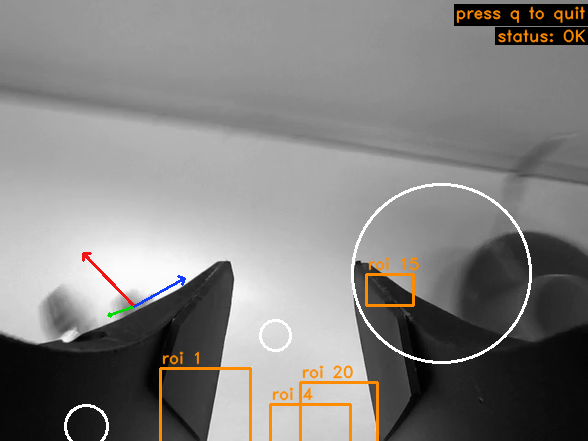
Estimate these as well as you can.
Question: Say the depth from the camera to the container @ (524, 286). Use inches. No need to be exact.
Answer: 11 inches

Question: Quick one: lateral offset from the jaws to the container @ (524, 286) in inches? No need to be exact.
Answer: right 7 inches

